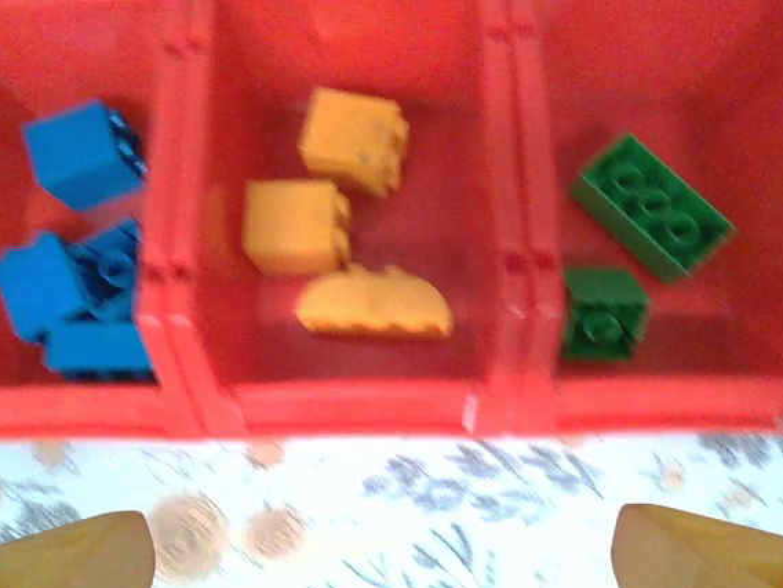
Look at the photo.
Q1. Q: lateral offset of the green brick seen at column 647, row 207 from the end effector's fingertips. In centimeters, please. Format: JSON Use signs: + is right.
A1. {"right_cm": 12.2}

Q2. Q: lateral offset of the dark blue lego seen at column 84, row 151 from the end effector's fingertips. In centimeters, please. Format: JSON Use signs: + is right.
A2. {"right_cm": -13.3}

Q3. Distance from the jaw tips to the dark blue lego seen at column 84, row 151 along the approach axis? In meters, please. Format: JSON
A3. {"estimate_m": 0.186}

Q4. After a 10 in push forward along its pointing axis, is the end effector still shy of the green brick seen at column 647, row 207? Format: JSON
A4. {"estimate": false}

